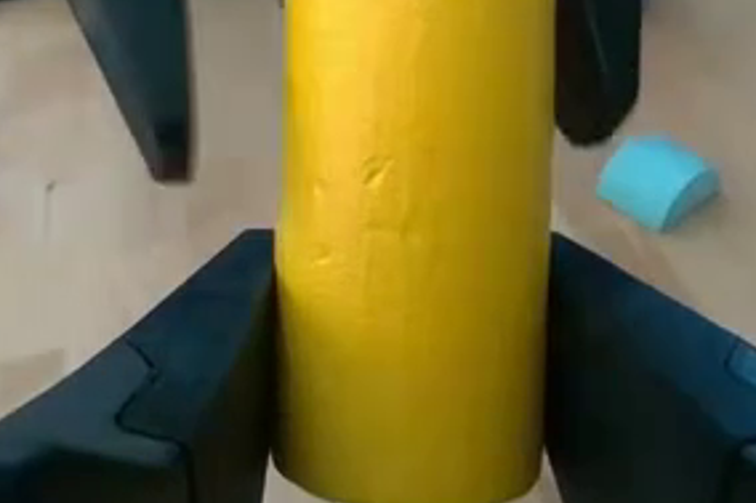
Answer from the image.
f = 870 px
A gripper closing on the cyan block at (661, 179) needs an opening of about 3.4 cm.
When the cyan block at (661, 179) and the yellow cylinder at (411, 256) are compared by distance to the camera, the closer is the yellow cylinder.
